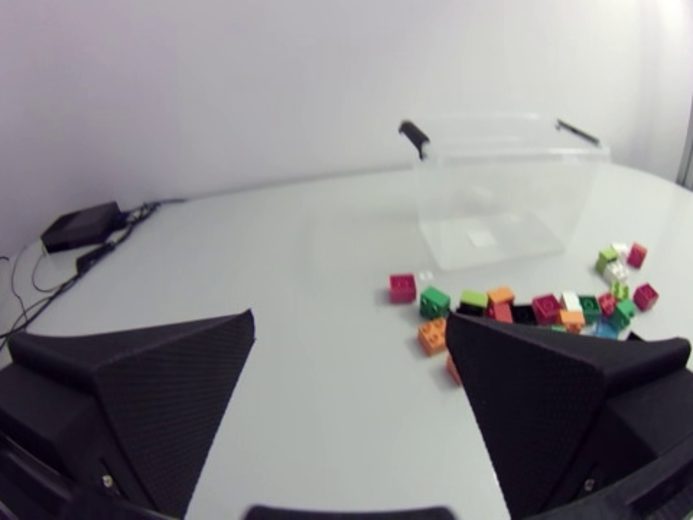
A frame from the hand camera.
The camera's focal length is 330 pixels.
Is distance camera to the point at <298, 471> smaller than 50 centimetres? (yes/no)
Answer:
Yes
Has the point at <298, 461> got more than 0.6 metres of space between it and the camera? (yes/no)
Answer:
No
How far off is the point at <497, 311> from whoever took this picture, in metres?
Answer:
0.335
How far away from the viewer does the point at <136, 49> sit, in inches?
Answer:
19.6
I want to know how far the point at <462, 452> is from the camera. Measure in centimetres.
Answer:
24.5
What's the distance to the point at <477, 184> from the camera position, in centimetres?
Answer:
35.1
